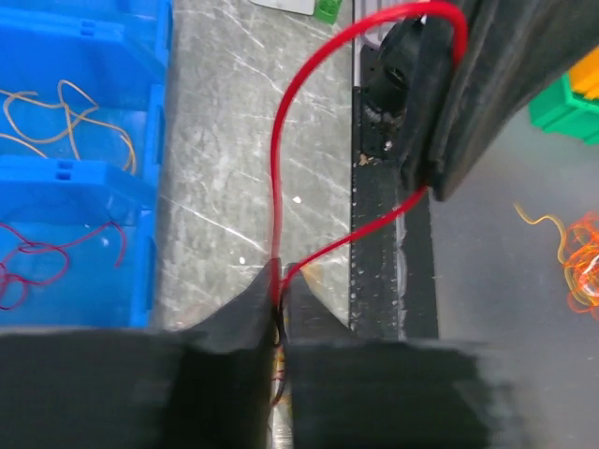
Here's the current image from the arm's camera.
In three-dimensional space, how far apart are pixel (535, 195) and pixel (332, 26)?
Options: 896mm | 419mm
419mm
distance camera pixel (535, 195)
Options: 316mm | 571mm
571mm
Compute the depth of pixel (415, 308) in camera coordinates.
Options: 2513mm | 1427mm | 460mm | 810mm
460mm
